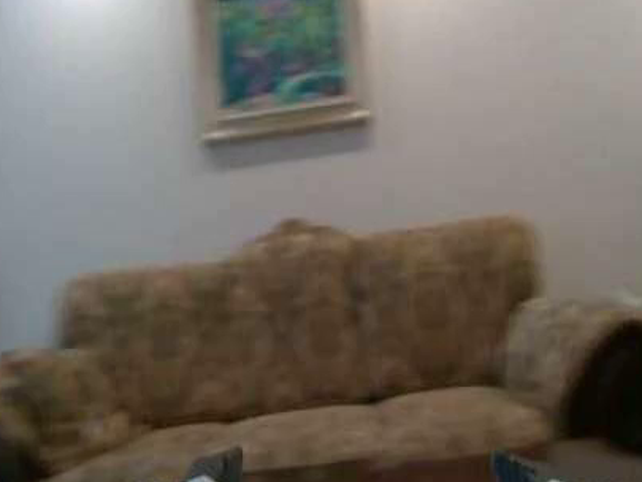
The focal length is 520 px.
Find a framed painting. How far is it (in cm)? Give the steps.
Location: (279, 38)
Edges: (198, 44), (360, 32)
Apparent size = √((360 - 198)² + (44 - 32)²) = 162 px
True size ≈ 74.9 cm
Distance = focal length × true size / apparent size = 520 × 74.9 / 162 = 240.4 cm
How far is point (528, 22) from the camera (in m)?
2.350
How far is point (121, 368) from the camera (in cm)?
205.5
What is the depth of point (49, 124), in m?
2.400
